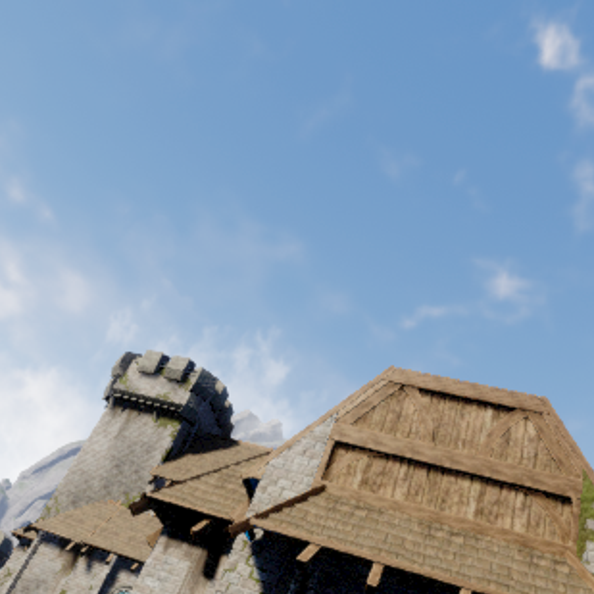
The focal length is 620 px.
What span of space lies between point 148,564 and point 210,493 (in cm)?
207

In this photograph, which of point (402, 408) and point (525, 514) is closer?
point (525, 514)

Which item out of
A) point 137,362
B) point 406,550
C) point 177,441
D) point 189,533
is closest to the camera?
point 406,550

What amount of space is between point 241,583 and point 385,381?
15.8 ft

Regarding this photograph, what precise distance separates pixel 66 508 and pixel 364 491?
32364 millimetres

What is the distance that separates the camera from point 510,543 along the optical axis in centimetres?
979

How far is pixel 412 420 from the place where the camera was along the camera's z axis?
11.8 m

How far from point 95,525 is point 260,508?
26803 millimetres

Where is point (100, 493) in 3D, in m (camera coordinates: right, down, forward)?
(-12.44, 12.76, 37.70)

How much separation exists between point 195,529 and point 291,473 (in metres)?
3.31

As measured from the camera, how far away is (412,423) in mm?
11700

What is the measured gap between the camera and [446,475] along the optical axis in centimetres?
1085

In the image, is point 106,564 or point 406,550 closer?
point 406,550

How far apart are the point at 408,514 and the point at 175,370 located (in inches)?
1347

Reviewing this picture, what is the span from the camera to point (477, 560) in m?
9.28

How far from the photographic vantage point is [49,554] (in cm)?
3201

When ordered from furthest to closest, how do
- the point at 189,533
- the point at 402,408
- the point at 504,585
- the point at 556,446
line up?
1. the point at 189,533
2. the point at 402,408
3. the point at 556,446
4. the point at 504,585

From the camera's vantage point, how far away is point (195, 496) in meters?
13.9

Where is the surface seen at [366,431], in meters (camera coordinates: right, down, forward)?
(1.32, 2.68, 11.57)

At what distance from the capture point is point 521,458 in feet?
36.0

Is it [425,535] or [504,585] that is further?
[425,535]

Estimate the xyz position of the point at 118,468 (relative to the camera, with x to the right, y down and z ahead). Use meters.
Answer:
(-11.65, 11.48, 38.89)

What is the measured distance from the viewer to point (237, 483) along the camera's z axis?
48.1 feet
